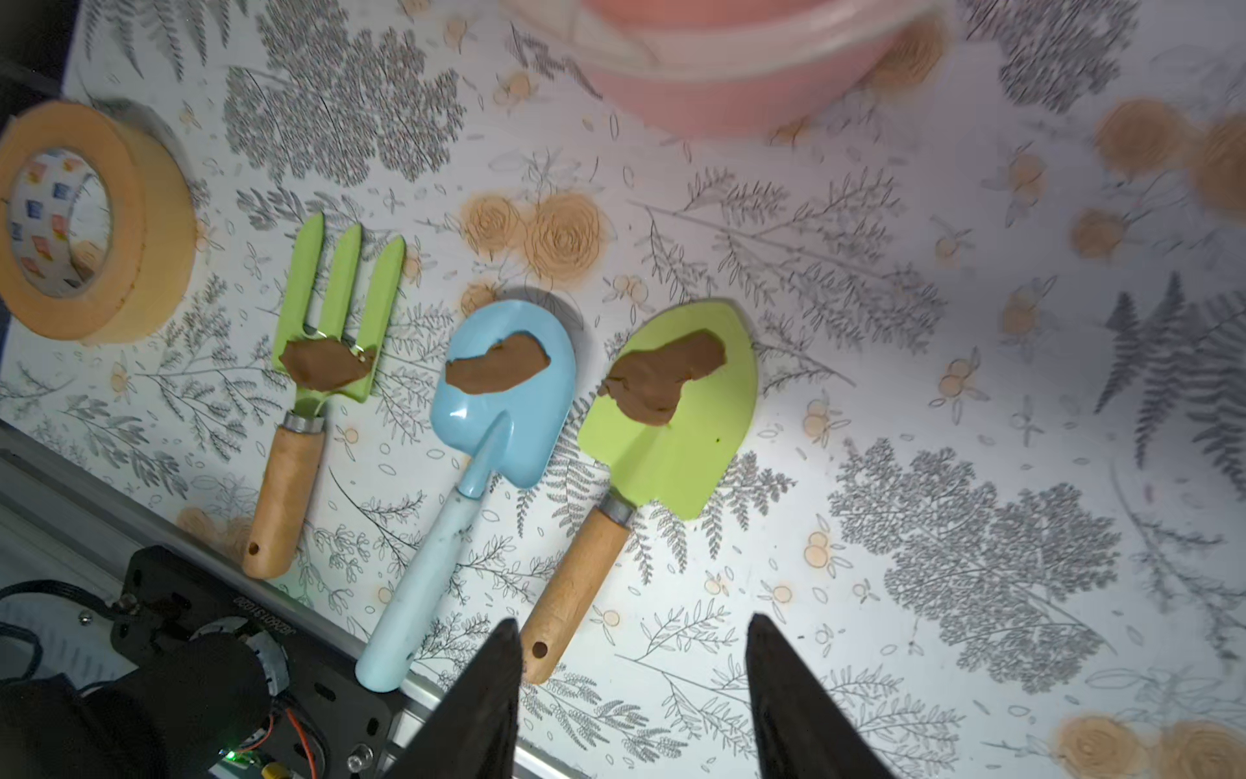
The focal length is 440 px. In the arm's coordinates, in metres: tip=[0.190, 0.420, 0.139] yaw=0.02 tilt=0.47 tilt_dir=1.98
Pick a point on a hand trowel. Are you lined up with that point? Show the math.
Hand trowel: pixel (668, 461)
Going straight down, the gripper lands at: (677, 498)
Gap right in the picture ≈ -0.005 m
Gap up in the picture ≈ 0.016 m
Picture right, in the arm's axes = (cos(yaw), sin(yaw)) = (cos(0.02), sin(0.02)) = (1.000, 0.020)
Picture up, in the arm's axes = (-sin(yaw), cos(yaw)) = (-0.020, 1.000)
Move = gap right · picture right + gap up · picture up = -0.005 · (1.000, 0.020) + 0.016 · (-0.020, 1.000) = (-0.005, 0.016) m
Target = tip + move = (0.190, 0.420) + (-0.005, 0.016) = (0.185, 0.436) m
Length of the move = √((-0.005)² + 0.016²) = 0.017 m
Lined up (within 0.02 m)? 0.017 < 0.02, so yes
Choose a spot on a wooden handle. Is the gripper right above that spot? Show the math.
Wooden handle: pixel (296, 450)
Going straight down, the gripper lands at: (677, 498)
Gap right in the picture ≈ -0.206 m
Gap up in the picture ≈ 0.015 m
Picture right, in the arm's axes = (cos(yaw), sin(yaw)) = (cos(0.02), sin(0.02)) = (1.000, 0.020)
Picture up, in the arm's axes = (-sin(yaw), cos(yaw)) = (-0.020, 1.000)
Move = gap right · picture right + gap up · picture up = -0.206 · (1.000, 0.020) + 0.015 · (-0.020, 1.000) = (-0.206, 0.011) m
Target = tip + move = (0.190, 0.420) + (-0.206, 0.011) = (-0.016, 0.431) m
Length of the move = √((-0.206)² + 0.011²) = 0.206 m
Lined up (within 0.02 m)? 0.206 ≥ 0.02, so no
